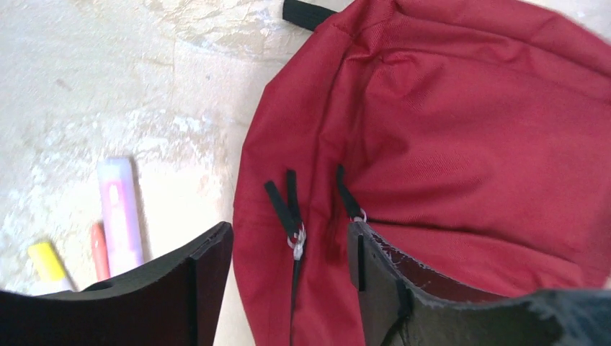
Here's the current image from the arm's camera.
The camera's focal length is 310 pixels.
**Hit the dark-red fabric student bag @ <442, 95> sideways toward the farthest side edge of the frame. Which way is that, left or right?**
Left.

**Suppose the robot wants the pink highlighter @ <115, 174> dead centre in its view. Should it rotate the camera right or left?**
Left.

